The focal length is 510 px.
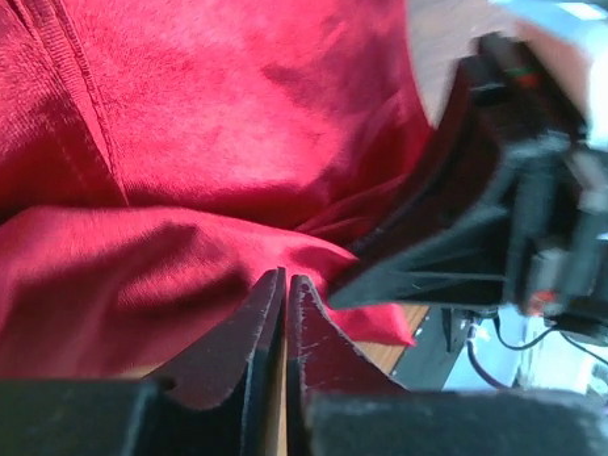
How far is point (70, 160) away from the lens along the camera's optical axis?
0.378ft

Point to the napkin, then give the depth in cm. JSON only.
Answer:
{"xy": [189, 76], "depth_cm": 14.6}

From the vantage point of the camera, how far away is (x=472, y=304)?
22.6 centimetres

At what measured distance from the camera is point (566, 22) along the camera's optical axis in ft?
0.41

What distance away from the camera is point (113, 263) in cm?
13.1

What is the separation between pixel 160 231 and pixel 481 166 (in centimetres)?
10.4

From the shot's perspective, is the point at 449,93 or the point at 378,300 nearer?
the point at 449,93

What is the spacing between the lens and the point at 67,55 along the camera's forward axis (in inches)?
4.14

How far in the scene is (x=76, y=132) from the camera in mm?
111

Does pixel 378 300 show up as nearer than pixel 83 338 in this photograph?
No

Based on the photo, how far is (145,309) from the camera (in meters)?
0.14

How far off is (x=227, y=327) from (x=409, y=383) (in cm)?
33.6

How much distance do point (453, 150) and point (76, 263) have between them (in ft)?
0.43

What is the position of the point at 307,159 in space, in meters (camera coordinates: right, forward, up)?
(0.002, 0.202, 0.027)

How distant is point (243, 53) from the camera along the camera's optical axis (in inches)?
6.37

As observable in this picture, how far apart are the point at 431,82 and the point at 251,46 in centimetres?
16.5

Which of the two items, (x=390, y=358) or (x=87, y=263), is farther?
(x=390, y=358)

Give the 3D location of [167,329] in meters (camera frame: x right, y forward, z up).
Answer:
(-0.039, 0.150, -0.029)
